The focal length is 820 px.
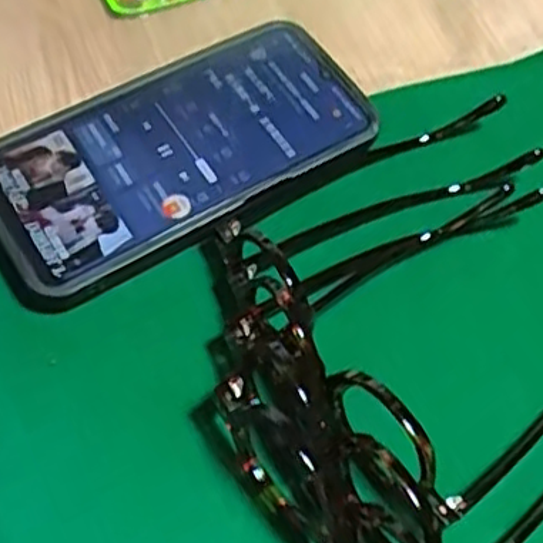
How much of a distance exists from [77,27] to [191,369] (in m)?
0.189

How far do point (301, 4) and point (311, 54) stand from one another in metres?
0.051

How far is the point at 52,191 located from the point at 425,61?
0.193 meters

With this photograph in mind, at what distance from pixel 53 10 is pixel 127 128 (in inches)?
3.57

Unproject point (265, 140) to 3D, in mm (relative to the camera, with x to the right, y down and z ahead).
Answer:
(-2, -56, 346)

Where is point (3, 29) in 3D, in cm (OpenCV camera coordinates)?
(-13.1, -11.8, 39.5)

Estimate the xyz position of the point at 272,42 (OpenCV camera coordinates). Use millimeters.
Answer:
(1, -107, 379)

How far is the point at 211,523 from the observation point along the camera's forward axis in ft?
0.943

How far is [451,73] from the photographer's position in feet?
1.288

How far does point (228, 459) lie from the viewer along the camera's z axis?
298 mm

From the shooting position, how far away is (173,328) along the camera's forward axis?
0.315 m

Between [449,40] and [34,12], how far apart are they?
20.5cm

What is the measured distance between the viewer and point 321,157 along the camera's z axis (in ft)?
1.145

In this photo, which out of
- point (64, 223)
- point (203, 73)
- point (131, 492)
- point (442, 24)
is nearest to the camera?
point (131, 492)

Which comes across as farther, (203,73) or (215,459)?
(203,73)

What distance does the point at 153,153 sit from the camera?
1.120ft

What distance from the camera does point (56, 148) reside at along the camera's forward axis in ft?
1.100

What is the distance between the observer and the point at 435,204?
0.351m

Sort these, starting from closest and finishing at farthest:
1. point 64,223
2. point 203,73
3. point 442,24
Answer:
point 64,223 < point 203,73 < point 442,24

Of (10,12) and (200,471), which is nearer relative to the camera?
(200,471)

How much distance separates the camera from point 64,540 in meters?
0.276

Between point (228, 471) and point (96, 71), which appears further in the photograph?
point (96, 71)

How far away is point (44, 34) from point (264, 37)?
0.351 ft
